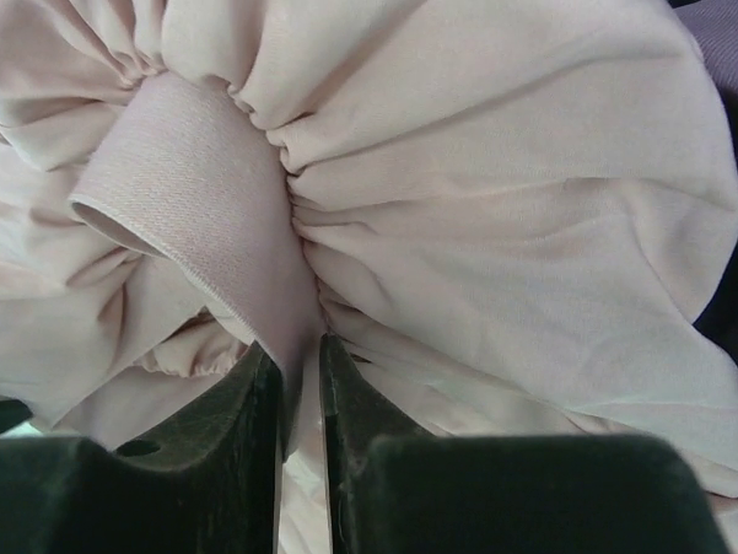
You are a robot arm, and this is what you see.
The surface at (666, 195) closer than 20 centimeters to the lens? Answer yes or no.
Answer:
Yes.
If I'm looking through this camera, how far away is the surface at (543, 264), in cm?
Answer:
12 centimeters.
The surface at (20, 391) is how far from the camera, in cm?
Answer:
23 centimeters.
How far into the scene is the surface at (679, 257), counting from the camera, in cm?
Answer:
11 centimeters.
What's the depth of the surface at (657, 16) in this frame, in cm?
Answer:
9 centimeters.
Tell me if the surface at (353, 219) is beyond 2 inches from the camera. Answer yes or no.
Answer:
Yes.
